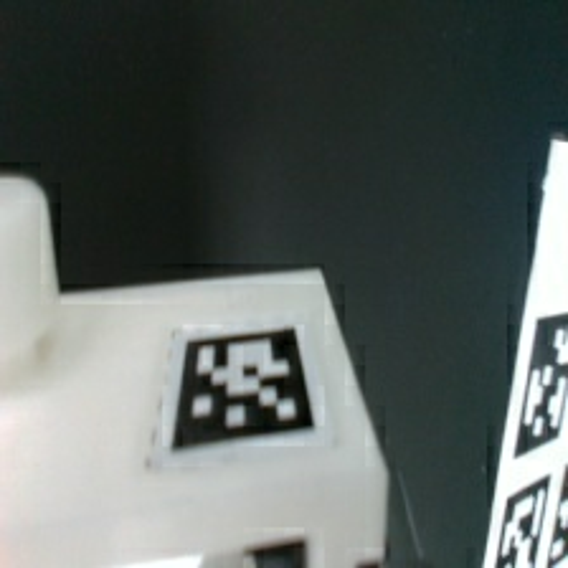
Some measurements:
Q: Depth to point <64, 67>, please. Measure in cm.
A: 9.3
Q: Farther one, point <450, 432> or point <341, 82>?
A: point <450, 432>
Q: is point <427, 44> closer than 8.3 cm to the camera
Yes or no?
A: no
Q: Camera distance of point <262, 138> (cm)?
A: 12.0
